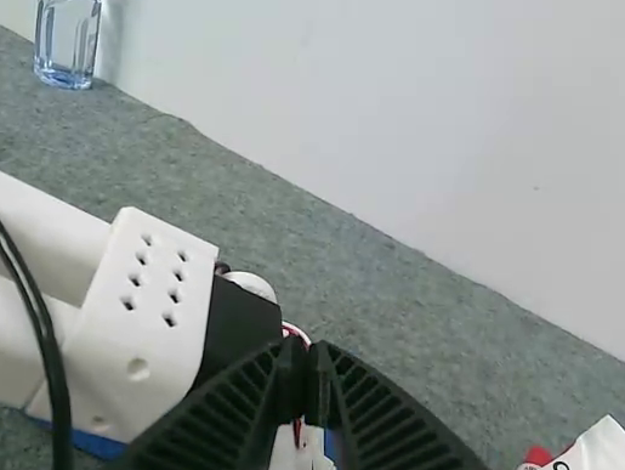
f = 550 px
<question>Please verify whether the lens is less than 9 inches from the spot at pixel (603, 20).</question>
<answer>No.</answer>
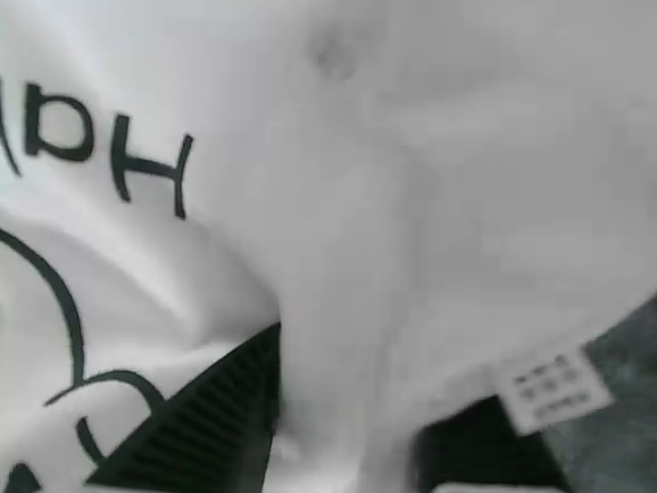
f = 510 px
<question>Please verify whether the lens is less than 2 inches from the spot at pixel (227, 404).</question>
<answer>No.</answer>
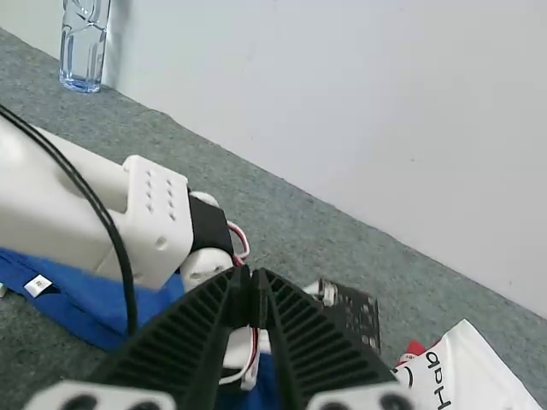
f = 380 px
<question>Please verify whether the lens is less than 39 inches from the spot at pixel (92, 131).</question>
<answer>Yes.</answer>
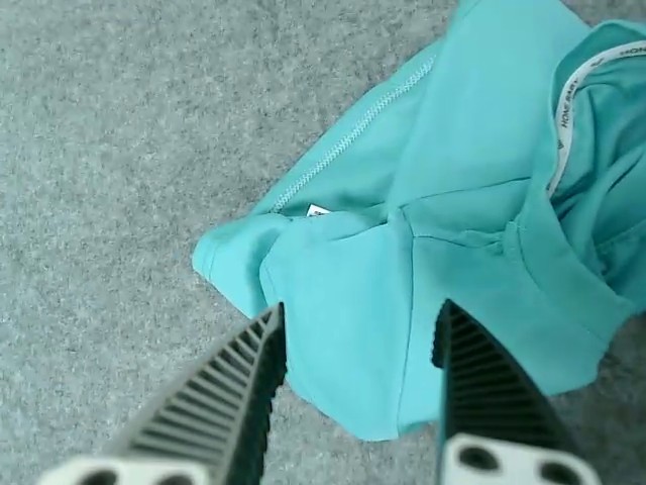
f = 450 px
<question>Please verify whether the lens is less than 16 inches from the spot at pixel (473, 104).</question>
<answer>Yes.</answer>
